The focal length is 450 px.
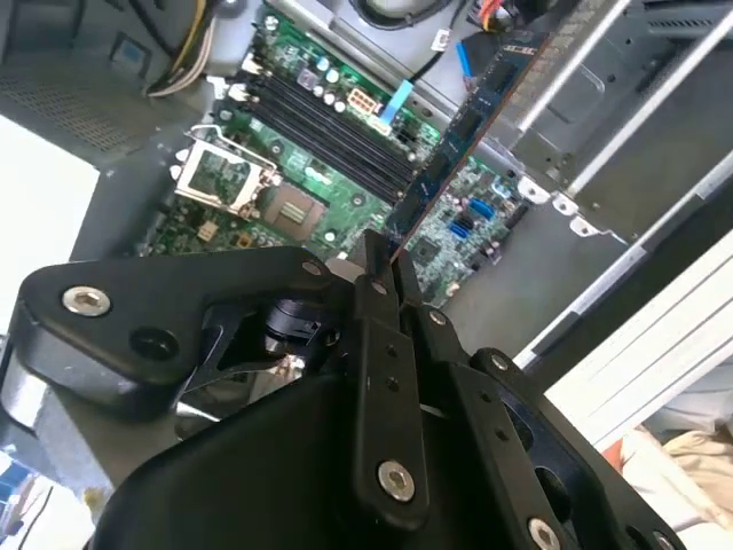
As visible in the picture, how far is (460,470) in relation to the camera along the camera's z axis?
0.077 metres

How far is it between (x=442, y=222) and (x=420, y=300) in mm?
254

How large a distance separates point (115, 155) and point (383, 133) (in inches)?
7.14

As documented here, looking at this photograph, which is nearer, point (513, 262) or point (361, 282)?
point (361, 282)

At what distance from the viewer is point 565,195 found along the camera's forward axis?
217mm

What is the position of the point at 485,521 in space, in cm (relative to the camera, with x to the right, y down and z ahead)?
(1.8, 3.7, 6.6)

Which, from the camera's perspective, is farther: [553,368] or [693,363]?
[693,363]

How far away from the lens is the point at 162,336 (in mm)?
72

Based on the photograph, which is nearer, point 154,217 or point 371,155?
point 371,155

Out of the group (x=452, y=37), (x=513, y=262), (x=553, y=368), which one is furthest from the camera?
(x=513, y=262)

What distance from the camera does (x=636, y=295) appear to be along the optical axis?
22.7 centimetres

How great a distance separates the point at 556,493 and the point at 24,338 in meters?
0.098

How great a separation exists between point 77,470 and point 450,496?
0.056 meters

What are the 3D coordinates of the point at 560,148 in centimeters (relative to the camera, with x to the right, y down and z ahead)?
(15.5, -10.0, 35.8)

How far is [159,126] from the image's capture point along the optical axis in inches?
11.45

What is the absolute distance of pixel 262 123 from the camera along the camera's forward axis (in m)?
0.333

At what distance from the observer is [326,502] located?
6.3 centimetres

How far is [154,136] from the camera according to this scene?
275 millimetres

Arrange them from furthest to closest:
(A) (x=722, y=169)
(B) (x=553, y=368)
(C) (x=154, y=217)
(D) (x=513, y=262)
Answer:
(C) (x=154, y=217) > (D) (x=513, y=262) > (B) (x=553, y=368) > (A) (x=722, y=169)

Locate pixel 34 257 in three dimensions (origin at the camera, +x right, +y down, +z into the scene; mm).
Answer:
(-174, -9, 236)

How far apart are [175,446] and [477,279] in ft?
1.157

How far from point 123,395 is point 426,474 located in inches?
1.81

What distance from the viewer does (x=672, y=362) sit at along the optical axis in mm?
478
